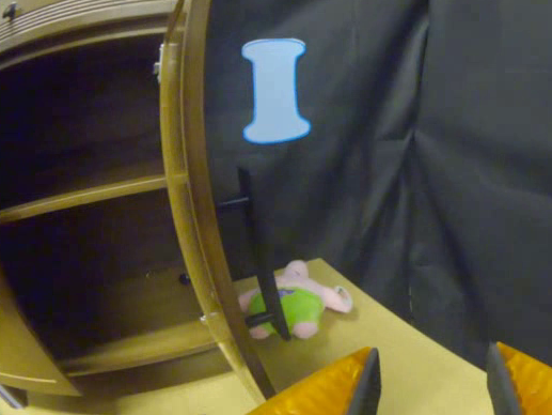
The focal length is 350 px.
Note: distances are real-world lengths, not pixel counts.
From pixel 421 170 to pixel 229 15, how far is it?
2.519ft

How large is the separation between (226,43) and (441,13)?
0.622 meters

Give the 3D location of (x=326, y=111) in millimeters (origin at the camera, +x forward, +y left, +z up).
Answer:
(884, -121, 289)

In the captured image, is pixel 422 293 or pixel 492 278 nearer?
pixel 492 278

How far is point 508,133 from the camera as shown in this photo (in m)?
0.652

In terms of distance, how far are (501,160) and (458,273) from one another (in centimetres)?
46.3

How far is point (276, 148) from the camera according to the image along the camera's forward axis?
0.875 meters

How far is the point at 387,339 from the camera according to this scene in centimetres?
58.2

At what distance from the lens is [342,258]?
1042 mm

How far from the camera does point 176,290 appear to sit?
69.1cm

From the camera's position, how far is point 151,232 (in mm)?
766

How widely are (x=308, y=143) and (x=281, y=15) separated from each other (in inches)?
15.95

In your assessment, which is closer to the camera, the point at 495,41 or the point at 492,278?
the point at 495,41

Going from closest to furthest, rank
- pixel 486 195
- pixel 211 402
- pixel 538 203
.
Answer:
pixel 211 402 → pixel 538 203 → pixel 486 195

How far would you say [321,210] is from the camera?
97.2cm

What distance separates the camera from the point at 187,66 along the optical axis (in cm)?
13.9

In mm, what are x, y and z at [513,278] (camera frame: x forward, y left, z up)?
(709, -598, -221)

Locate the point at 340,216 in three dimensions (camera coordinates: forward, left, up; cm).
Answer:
(99.8, -19.0, -3.1)

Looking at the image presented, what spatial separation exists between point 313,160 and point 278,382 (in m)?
0.627

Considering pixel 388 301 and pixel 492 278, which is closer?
pixel 492 278

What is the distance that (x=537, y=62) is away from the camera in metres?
0.542

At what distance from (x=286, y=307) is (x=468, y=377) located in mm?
349

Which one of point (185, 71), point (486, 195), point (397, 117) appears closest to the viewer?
point (185, 71)
